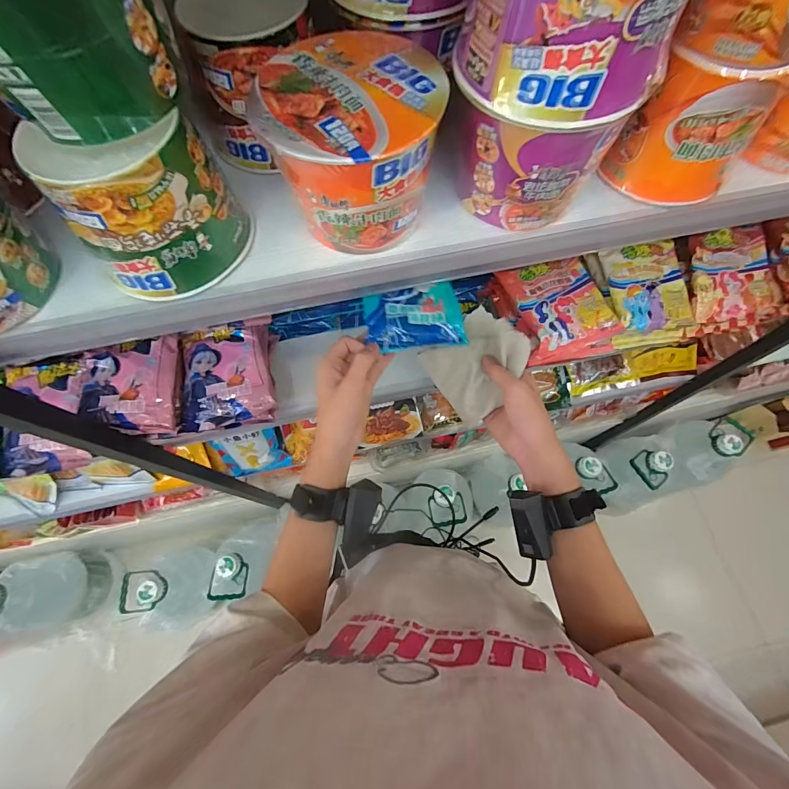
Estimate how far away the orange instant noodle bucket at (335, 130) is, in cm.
33.0
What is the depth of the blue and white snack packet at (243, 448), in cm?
83.0
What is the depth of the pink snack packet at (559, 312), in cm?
57.2
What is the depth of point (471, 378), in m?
0.484
